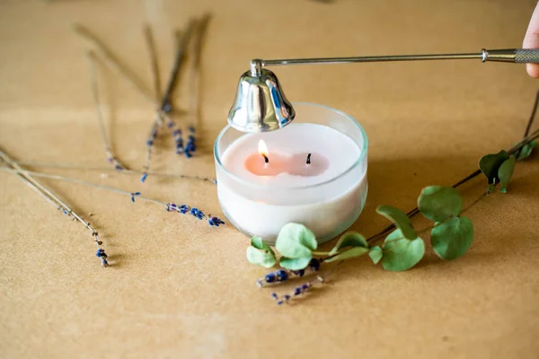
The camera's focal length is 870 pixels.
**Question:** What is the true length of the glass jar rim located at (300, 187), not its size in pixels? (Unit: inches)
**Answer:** Approximately 3.8 inches

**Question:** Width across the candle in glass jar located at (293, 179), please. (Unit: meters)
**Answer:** Approximately 0.097 meters

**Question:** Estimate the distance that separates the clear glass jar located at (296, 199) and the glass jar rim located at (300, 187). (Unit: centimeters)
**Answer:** Approximately 1.0 centimeters

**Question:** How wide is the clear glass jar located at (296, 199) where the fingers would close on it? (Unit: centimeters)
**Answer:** Approximately 9.6 centimeters

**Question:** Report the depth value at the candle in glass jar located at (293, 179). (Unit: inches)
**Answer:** Approximately 22.3 inches

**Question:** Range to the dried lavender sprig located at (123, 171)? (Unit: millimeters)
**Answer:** Approximately 663 millimeters

